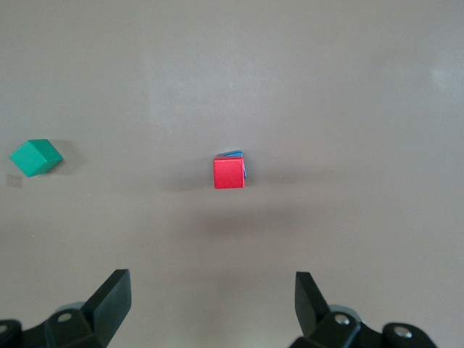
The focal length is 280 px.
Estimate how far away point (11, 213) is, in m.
0.559
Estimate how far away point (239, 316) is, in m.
0.608
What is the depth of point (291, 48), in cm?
51.6
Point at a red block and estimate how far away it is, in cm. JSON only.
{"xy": [228, 168], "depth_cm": 45.0}
